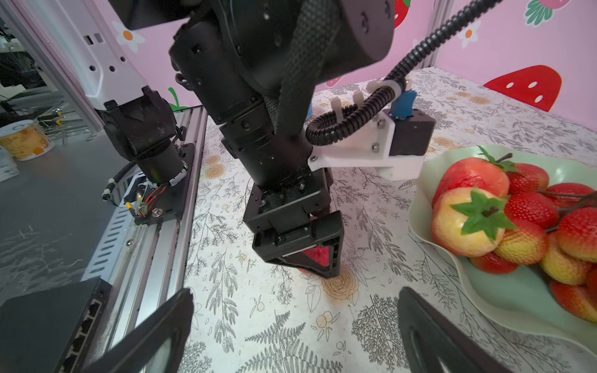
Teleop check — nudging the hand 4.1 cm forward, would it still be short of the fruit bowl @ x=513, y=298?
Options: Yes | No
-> Yes
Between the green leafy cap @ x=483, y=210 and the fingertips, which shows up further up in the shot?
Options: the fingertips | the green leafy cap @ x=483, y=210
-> the green leafy cap @ x=483, y=210
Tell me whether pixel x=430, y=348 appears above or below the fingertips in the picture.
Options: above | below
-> below
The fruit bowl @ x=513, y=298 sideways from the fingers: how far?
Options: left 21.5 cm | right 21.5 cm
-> right 21.5 cm
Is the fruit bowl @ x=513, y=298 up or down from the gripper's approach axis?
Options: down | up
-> down
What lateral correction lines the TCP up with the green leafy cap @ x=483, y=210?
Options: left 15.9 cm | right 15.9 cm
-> right 15.9 cm
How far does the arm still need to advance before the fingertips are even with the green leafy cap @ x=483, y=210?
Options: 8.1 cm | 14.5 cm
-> 8.1 cm
